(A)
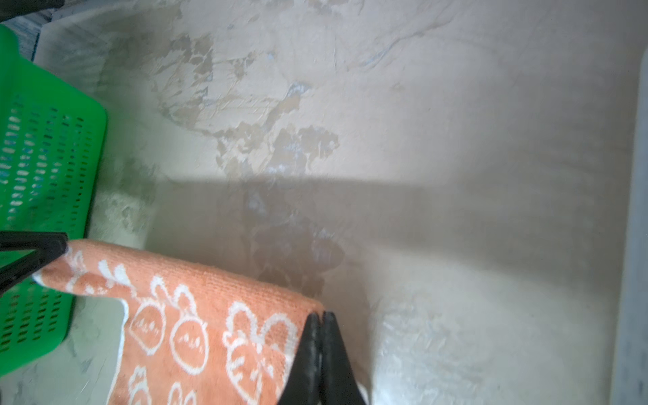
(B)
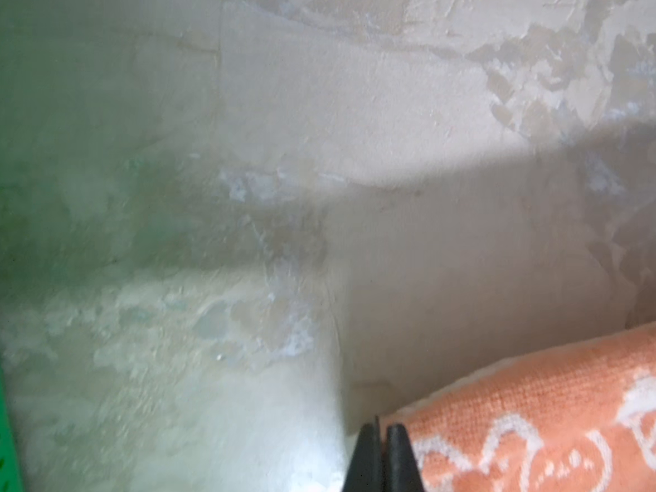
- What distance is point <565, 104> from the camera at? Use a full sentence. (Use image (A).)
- From the lens, point <565, 104> is about 13.5cm away.
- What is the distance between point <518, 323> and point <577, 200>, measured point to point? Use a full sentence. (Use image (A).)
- The straight-line distance between point <518, 323> and point <577, 200> is 7.3cm.
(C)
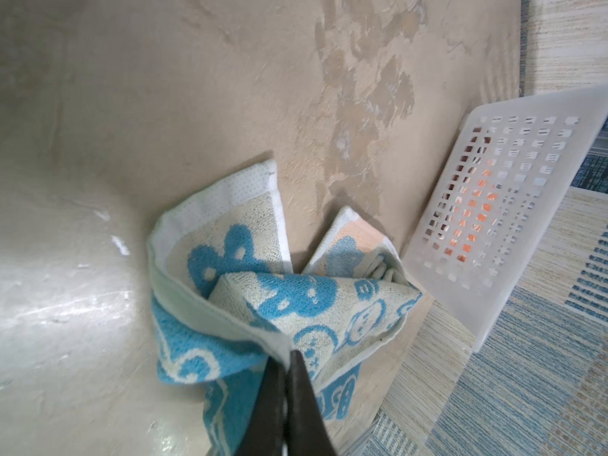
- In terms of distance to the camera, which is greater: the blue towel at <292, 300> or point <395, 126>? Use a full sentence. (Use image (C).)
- Between the blue towel at <292, 300> and point <395, 126>, the object deeper in the scene is point <395, 126>.
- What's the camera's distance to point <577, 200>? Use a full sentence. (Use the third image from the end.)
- Looking through the camera, point <577, 200> is about 12.8cm away.
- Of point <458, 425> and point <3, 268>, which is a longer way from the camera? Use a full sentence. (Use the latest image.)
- In terms of distance to the camera, between point <458, 425> and point <3, 268> the larger belongs to point <458, 425>.
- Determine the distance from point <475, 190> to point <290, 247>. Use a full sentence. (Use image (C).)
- The direct distance between point <475, 190> and point <290, 247> works out to 22.5cm.
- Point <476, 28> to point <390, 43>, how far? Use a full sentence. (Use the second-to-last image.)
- Measured in 3D, the distance from point <476, 28> to point <390, 43> is 4.2cm.
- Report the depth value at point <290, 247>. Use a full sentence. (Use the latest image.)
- The camera is separated from point <290, 247> by 17.3cm.
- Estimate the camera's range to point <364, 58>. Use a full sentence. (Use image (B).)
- Measured from the camera, point <364, 58> is 15.8cm away.
